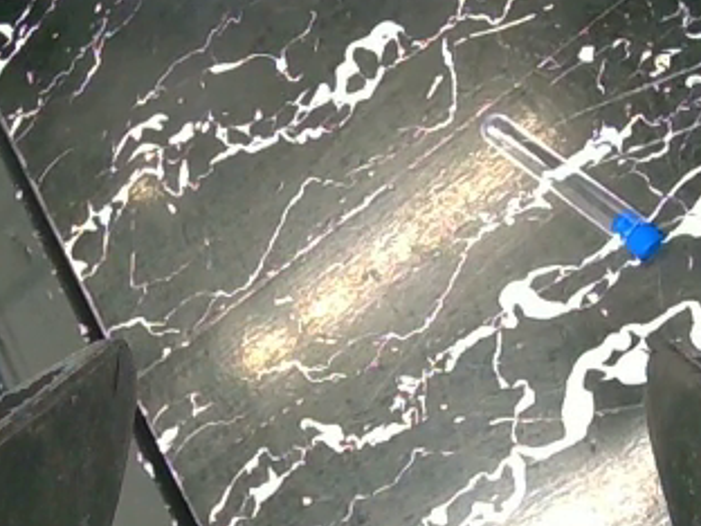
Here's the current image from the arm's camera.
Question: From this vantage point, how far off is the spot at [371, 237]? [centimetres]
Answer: ~37.8 centimetres

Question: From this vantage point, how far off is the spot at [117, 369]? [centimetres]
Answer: ~14.3 centimetres

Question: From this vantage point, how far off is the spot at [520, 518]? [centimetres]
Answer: ~33.7 centimetres

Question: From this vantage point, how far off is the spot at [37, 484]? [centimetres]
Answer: ~11.2 centimetres

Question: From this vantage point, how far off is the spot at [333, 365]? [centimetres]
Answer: ~38.0 centimetres

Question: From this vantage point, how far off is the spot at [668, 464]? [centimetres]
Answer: ~13.5 centimetres

